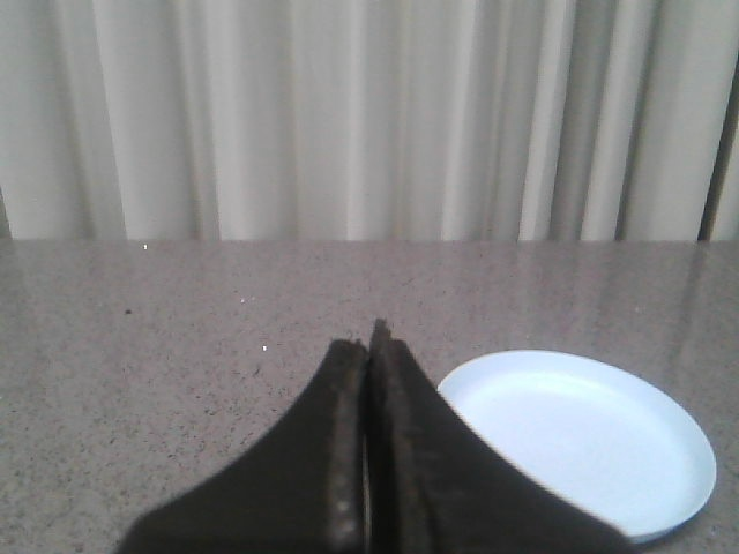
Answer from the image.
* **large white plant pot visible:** false
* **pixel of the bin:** not visible
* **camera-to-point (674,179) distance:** 76 centimetres
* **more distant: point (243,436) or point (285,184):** point (285,184)
